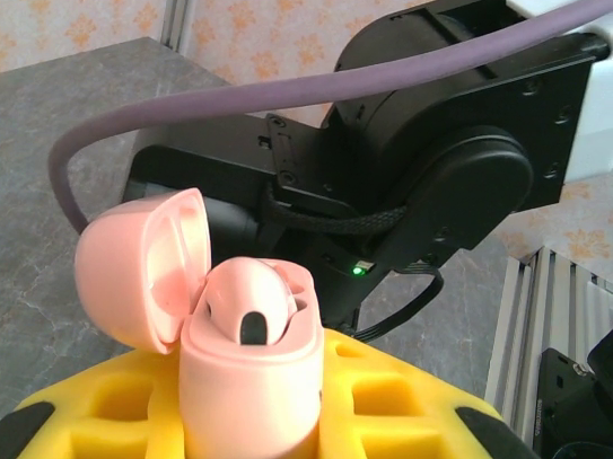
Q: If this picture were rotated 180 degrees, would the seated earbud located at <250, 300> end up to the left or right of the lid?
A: Left
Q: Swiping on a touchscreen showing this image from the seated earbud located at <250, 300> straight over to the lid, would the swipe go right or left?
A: Left
